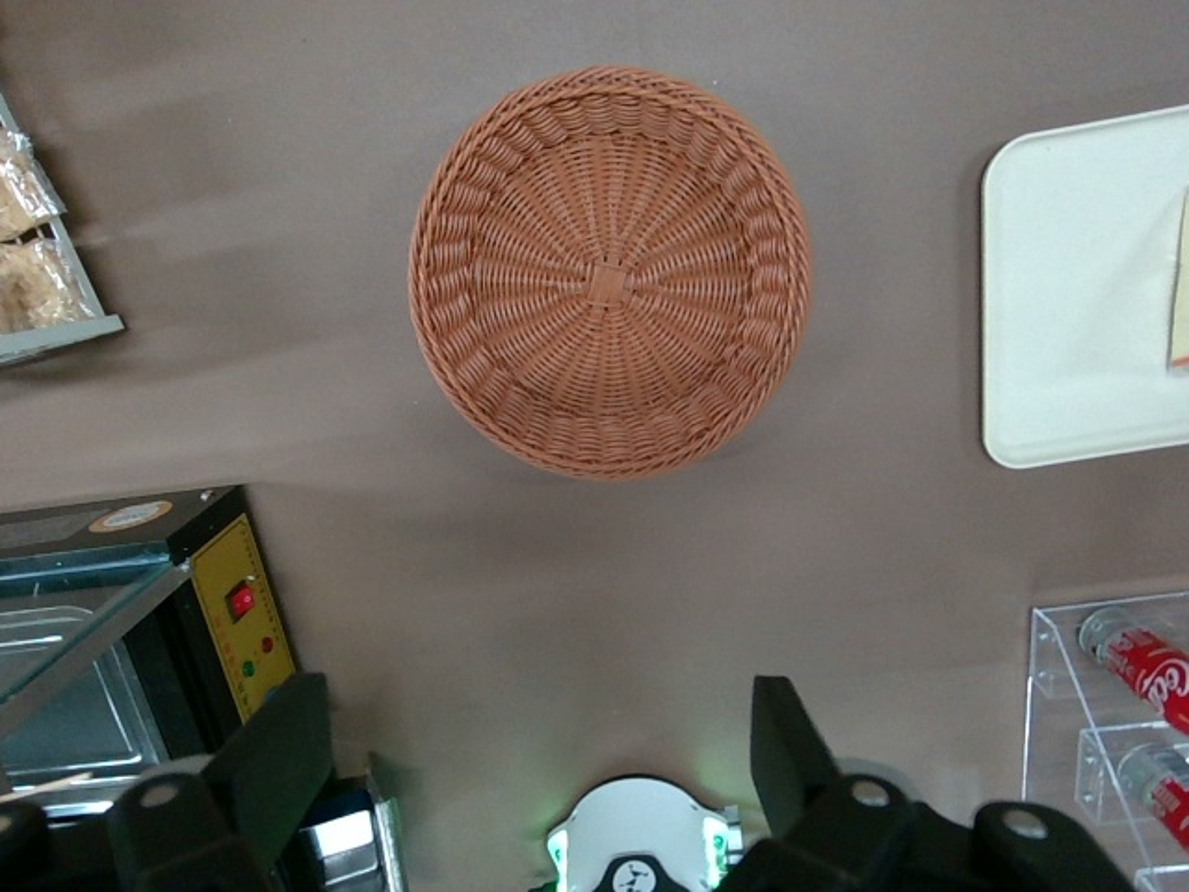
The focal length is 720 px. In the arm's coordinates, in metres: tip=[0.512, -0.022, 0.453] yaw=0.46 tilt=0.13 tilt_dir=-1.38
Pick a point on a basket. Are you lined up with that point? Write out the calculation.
Basket: pixel (612, 268)
Going straight down, the gripper lands at: (599, 361)
Gap right in the image ≈ 0.011 m
Gap up in the image ≈ 0.074 m
Image right, in the arm's axes = (cos(yaw), sin(yaw)) = (cos(0.46), sin(0.46)) = (0.896, 0.444)
Image up, in the arm's axes = (-sin(yaw), cos(yaw)) = (-0.444, 0.896)
Move = gap right · image right + gap up · image up = 0.011 · (0.896, 0.444) + 0.074 · (-0.444, 0.896) = (-0.023, 0.071) m
New position = tip + move = (0.512, -0.022) + (-0.023, 0.071) = (0.489, 0.049) m
Length of the move = √((-0.023)² + 0.071²) = 0.075 m
Lined up (within 0.02 m)? 0.075 ≥ 0.02, so no
